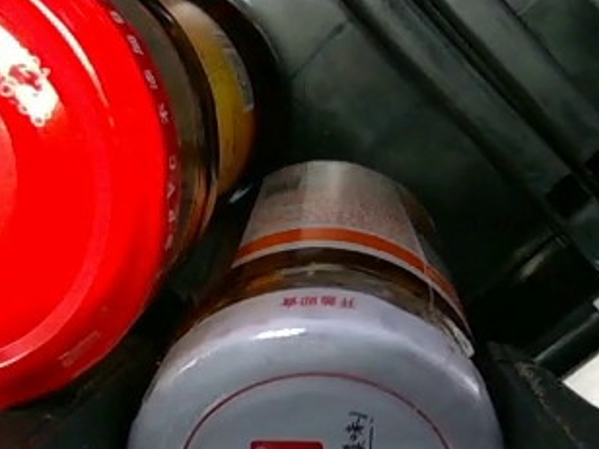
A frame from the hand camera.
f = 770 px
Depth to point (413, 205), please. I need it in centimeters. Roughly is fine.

19 centimeters

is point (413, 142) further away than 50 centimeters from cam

nope

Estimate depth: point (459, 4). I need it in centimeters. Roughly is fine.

14 centimeters

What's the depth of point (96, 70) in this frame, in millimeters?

92 millimeters

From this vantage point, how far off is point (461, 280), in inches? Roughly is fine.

9 inches

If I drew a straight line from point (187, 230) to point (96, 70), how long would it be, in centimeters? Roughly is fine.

3 centimeters

